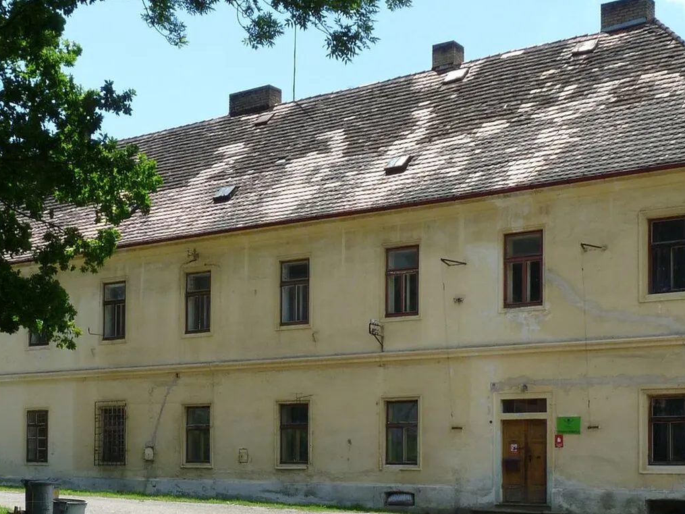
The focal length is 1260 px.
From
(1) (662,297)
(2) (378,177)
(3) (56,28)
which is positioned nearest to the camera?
(3) (56,28)

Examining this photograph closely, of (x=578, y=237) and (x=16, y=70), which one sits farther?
(x=578, y=237)

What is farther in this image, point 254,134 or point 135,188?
point 254,134

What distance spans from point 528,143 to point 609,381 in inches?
209

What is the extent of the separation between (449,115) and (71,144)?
581 inches

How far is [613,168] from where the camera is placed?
2406cm

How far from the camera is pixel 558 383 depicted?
24871 millimetres

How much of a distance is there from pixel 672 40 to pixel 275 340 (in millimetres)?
10908

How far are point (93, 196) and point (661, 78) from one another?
44.8 ft

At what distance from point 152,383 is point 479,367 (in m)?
9.30

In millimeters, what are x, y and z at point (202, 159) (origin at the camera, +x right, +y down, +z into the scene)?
(-3769, -2622, 33904)

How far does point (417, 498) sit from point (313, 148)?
9.38 m

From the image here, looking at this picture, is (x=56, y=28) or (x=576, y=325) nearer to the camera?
(x=56, y=28)

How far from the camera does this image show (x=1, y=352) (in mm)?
34888

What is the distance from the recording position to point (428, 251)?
2688 cm

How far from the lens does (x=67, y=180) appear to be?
15.6 meters

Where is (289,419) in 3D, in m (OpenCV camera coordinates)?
(-1.21, 3.70, 28.91)

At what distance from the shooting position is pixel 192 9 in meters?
14.6

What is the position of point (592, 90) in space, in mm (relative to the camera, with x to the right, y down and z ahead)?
(5267, -3505, 26993)

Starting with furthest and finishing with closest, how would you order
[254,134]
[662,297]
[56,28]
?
[254,134] > [662,297] > [56,28]

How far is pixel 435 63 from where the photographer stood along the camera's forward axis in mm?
31685

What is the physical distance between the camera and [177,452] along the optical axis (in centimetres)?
3044

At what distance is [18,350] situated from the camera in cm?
3442
